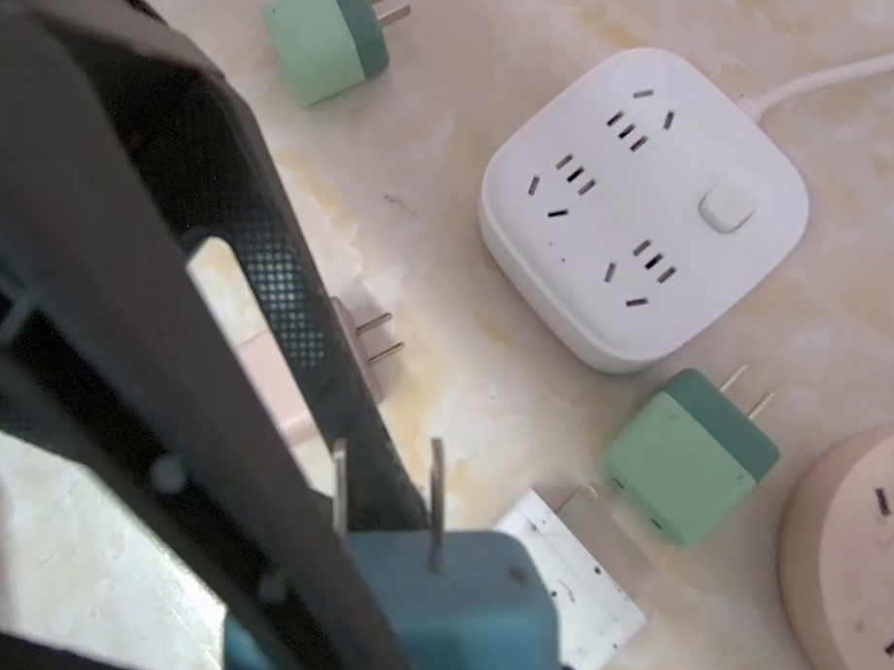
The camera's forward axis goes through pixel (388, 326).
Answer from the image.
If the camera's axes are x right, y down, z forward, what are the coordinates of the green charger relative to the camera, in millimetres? 102, 37, 221
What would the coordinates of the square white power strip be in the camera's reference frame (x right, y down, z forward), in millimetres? 93, -46, 237
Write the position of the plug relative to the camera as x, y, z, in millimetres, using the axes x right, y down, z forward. 7, 31, 74
